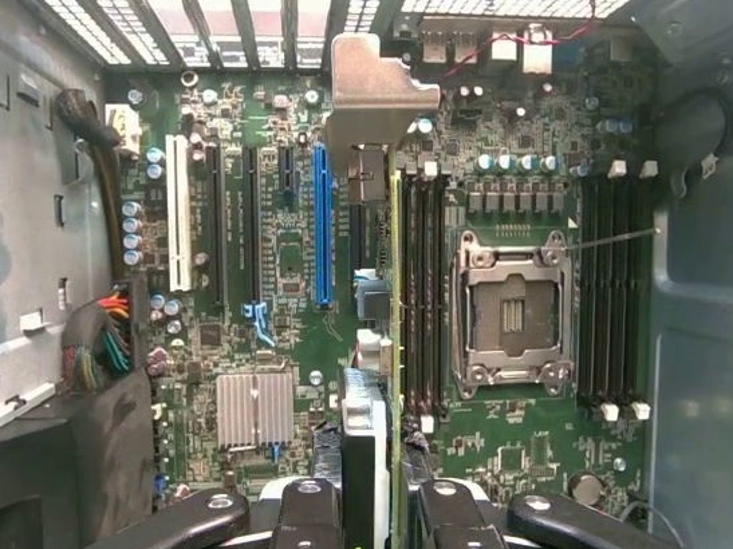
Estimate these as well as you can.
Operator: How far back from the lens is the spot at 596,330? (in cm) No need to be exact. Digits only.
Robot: 33
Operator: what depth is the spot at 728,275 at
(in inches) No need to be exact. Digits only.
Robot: 11
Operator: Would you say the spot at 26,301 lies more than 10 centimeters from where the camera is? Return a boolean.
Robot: true
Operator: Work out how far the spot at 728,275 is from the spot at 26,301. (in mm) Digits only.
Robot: 338
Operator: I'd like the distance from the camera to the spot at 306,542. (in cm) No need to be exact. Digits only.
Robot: 8
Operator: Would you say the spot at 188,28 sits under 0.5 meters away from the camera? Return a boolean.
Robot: true
